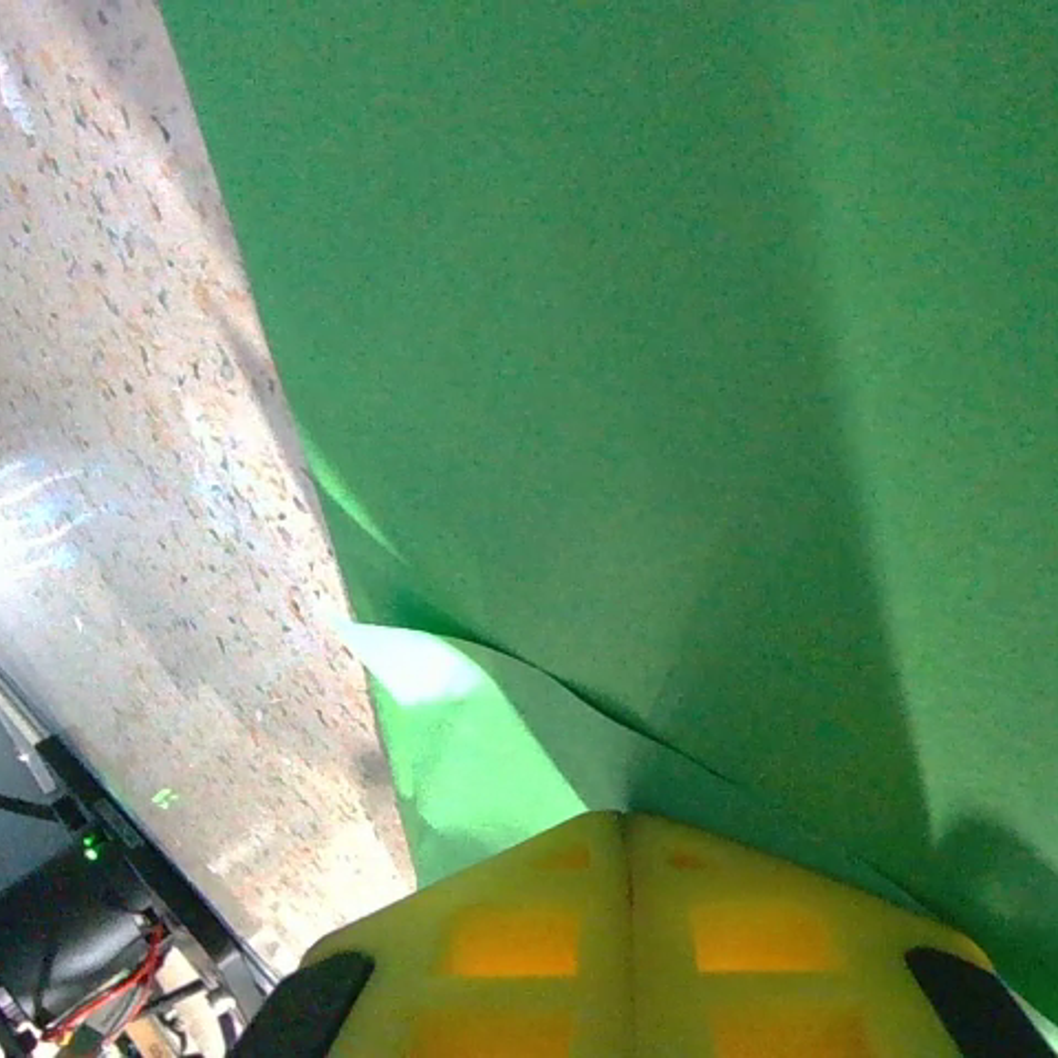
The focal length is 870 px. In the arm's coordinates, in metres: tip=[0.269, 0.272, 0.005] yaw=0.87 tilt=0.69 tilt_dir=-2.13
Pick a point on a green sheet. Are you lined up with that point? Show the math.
Green sheet: at (821, 375)
Where the gripper would land if it went straight down: (643, 852)
Gap right in the image ≈ 0.016 m
Gap up in the image ≈ 0.059 m
Image right, in the arm's axes = (cos(yaw), sin(yaw)) = (cos(0.87), sin(0.87)) = (0.645, 0.764)
Image up, in the arm's axes = (-sin(yaw), cos(yaw)) = (-0.764, 0.645)
Move = gap right · image right + gap up · image up = 0.016 · (0.645, 0.764) + 0.059 · (-0.764, 0.645) = (-0.035, 0.050) m
Target = tip + move = (0.269, 0.272) + (-0.035, 0.050) = (0.234, 0.322) m
Length of the move = √((-0.035)² + 0.050²) = 0.061 m
Lined up (within 0.02 m)? 0.061 ≥ 0.02, so no
